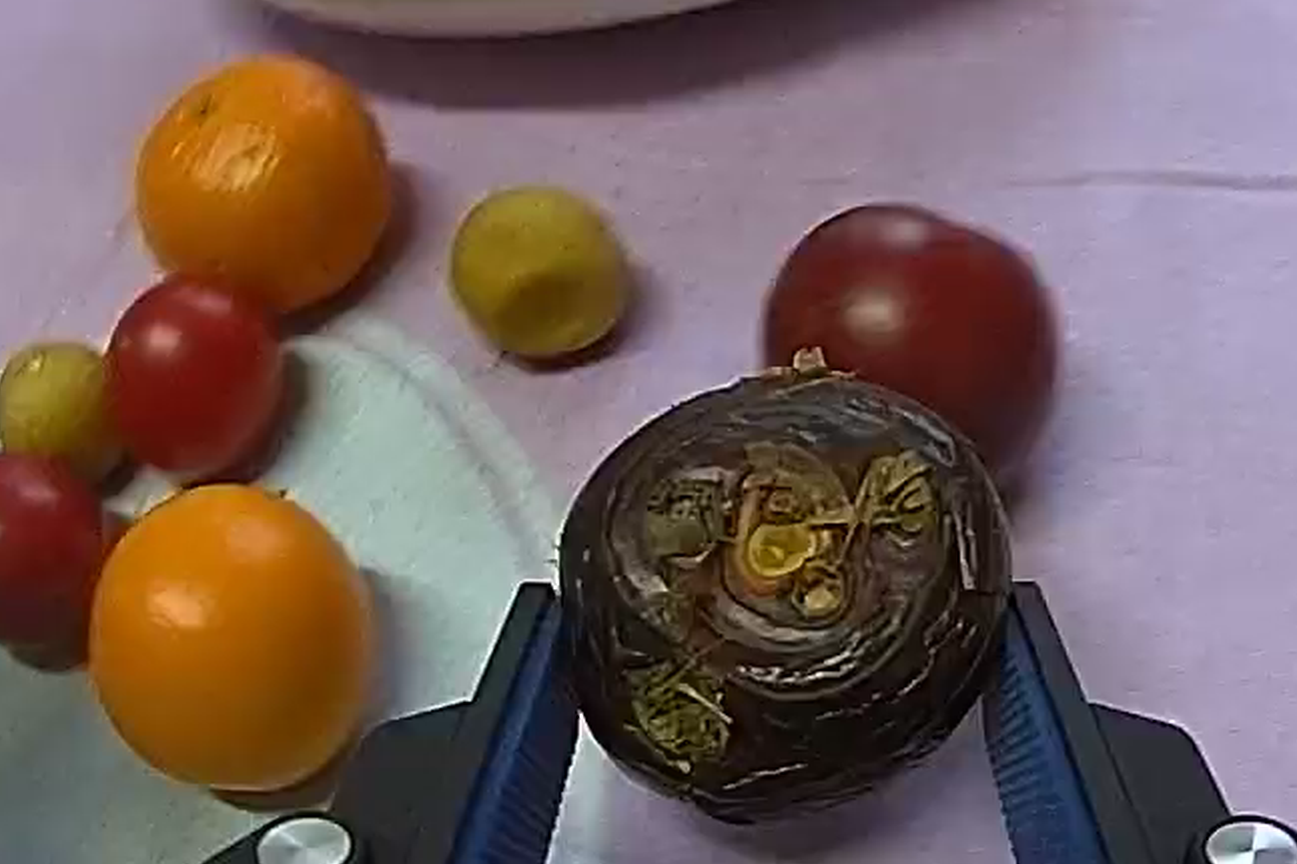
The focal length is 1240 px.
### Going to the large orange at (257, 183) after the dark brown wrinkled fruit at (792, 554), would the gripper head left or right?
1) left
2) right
1

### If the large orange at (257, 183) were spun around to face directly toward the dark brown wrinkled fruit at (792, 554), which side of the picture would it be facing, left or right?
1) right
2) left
1

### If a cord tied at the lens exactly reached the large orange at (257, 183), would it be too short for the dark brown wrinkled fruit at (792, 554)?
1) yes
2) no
2

